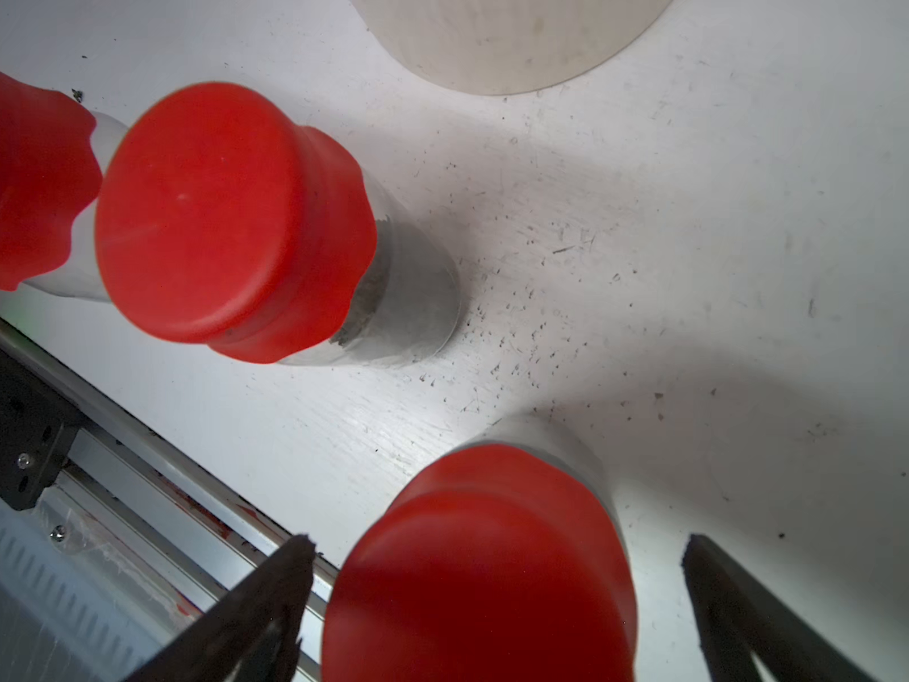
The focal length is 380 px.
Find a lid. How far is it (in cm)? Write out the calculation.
Pixel: (237, 223)
Opposite edges: (181, 342), (285, 115)
Apparent span = √((285 - 181)² + (342 - 115)²) = 250 px
True span ≈ 5.9 cm
Depth = focal length · true span / apparent span = 380 · 5.9 / 250 = 9.0 cm
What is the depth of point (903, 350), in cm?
17.5
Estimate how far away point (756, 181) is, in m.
0.19
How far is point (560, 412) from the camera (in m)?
0.20
